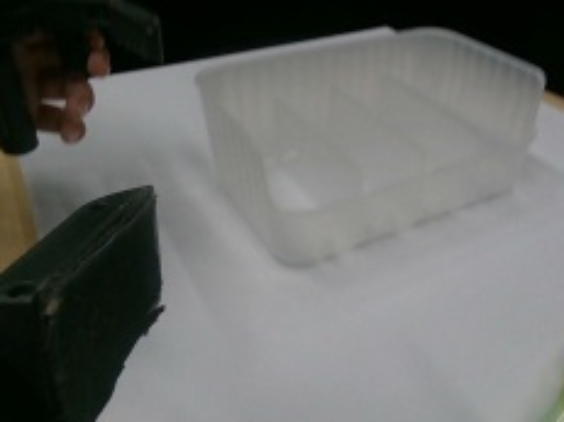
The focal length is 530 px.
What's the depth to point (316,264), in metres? 0.351 metres
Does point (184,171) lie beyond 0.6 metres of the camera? no
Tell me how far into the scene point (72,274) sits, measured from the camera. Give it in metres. 0.067 metres
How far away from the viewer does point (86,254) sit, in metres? 0.070 metres
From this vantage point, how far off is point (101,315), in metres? 0.074 metres
